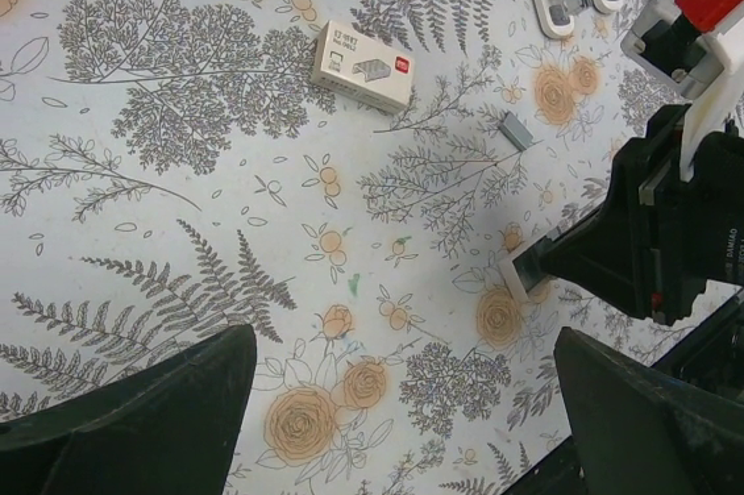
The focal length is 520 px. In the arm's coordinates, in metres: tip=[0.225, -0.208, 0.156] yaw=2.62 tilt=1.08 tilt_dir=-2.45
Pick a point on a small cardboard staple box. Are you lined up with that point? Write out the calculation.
Small cardboard staple box: at (356, 65)
Where the gripper would land, going straight down: (262, 334)
Gap right in the image ≈ 0.039 m
Gap up in the image ≈ 0.145 m
Image right, in the arm's axes = (cos(yaw), sin(yaw)) = (cos(2.62), sin(2.62)) = (-0.867, 0.498)
Image up, in the arm's axes = (-sin(yaw), cos(yaw)) = (-0.498, -0.867)
Move = gap right × image right + gap up × image up = 0.039 × (-0.867, 0.498) + 0.145 × (-0.498, -0.867) = (-0.106, -0.106) m
Goal = tip + move = (0.225, -0.208) + (-0.106, -0.106) = (0.119, -0.314) m
Distance to move = √((-0.106)² + (-0.106)²) = 0.150 m
Lined up (within 0.02 m)? 0.150 ≥ 0.02, so no
